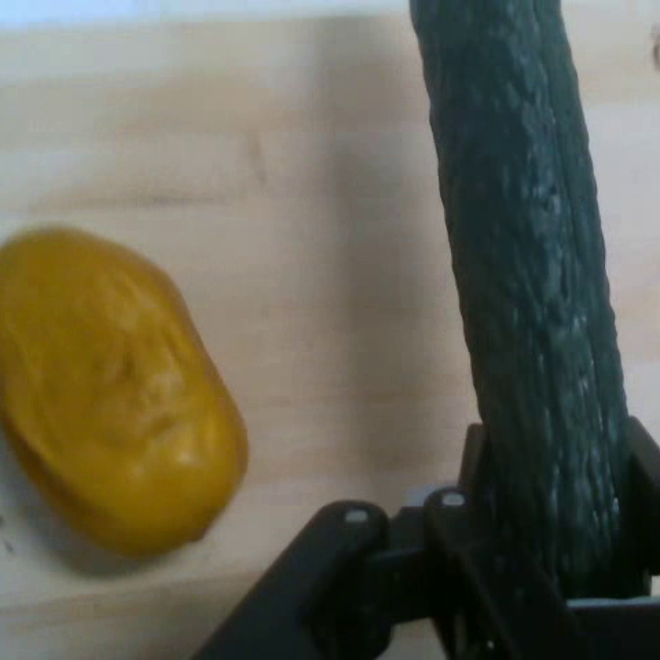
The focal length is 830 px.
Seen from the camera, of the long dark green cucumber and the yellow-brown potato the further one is the yellow-brown potato.
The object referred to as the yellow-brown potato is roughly 8.7 cm long.
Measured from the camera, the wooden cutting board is 27.6 cm away.
